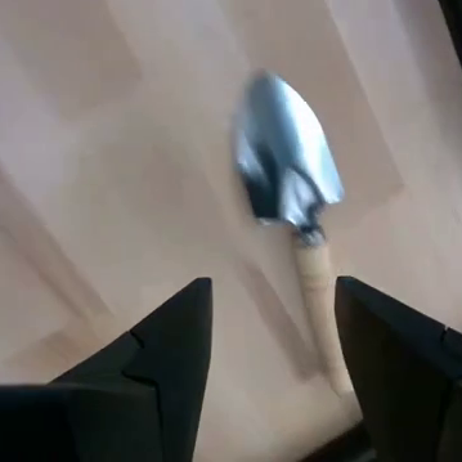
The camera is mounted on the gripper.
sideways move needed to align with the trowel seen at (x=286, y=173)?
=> 11 mm to the right.
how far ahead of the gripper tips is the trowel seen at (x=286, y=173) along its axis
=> About 109 mm, forward only.
